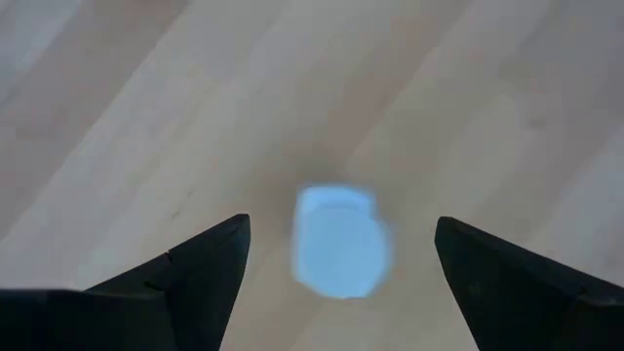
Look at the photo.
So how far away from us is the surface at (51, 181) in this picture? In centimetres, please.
It's about 19.8cm away.
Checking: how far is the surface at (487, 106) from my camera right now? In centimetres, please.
Approximately 21.5cm.
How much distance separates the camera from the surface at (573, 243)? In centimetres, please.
I'd say 22.6cm.
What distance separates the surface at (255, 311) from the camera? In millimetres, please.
213mm.
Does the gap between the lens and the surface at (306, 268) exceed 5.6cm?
Yes
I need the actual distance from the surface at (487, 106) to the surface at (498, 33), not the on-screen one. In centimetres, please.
Somewhere around 5.0cm.
